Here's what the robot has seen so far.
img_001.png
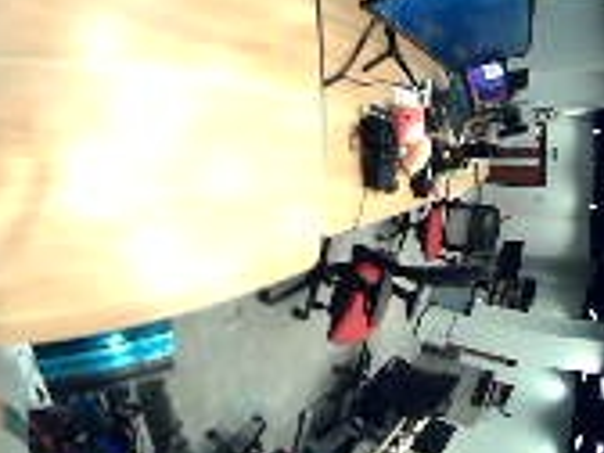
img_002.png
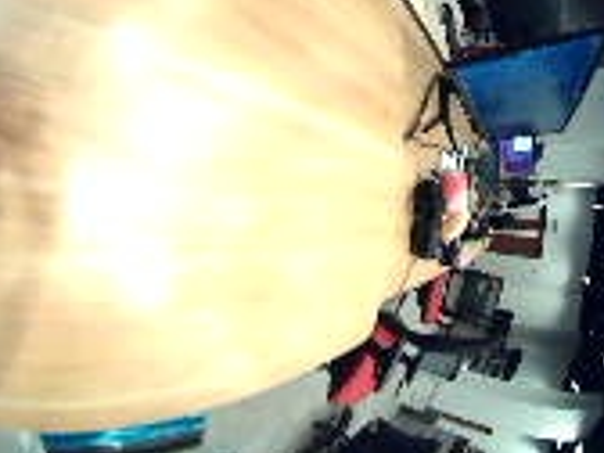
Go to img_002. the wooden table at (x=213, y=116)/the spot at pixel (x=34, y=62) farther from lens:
The wooden table at (x=213, y=116)
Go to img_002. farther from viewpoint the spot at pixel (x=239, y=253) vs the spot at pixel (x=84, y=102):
The spot at pixel (x=239, y=253)
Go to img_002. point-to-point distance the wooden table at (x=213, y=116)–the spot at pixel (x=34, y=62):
14 cm
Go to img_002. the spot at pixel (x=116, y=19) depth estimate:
11 cm
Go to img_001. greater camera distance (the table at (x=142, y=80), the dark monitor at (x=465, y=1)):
The dark monitor
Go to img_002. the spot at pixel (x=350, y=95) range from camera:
33 cm
